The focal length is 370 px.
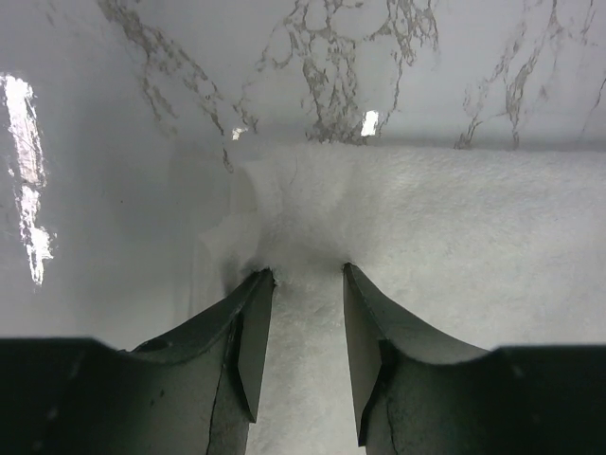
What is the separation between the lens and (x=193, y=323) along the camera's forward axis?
89 mm

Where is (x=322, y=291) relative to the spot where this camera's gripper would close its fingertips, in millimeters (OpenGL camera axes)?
(8, -9, -17)

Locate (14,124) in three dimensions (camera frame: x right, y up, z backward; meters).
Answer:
(-0.081, 0.029, -0.101)

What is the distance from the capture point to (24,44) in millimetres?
95

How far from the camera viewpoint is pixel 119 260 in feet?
0.424

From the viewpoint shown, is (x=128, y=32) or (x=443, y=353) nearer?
(x=443, y=353)

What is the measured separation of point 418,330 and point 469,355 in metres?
0.018

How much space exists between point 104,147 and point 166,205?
0.087 feet

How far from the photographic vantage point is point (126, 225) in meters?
0.125

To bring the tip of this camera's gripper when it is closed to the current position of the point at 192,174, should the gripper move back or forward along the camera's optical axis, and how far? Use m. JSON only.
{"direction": "back", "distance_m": 0.021}

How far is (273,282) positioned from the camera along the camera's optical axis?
15.3cm

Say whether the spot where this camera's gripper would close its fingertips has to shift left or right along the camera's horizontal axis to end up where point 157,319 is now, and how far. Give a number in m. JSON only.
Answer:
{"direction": "left", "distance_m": 0.058}

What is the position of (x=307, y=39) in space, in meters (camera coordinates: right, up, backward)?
(0.000, 0.065, -0.127)

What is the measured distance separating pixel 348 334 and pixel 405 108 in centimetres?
9.6

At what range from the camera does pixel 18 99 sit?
9.9 cm

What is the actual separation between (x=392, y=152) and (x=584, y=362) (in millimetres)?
136

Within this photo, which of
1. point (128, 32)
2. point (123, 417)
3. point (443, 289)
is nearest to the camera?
point (123, 417)

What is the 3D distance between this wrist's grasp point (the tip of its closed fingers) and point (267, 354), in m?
0.043

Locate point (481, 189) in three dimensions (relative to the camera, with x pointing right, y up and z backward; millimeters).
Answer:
(86, 20, -184)

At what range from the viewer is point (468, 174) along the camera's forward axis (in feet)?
0.591

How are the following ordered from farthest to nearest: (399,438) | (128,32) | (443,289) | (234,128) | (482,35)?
1. (443,289)
2. (482,35)
3. (234,128)
4. (128,32)
5. (399,438)

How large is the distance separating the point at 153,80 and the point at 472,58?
13.2 cm

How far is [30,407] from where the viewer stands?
0.031 meters

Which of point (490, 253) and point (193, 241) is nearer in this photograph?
point (193, 241)

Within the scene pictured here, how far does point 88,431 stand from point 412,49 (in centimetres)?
15.6

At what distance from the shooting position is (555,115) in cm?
20.2
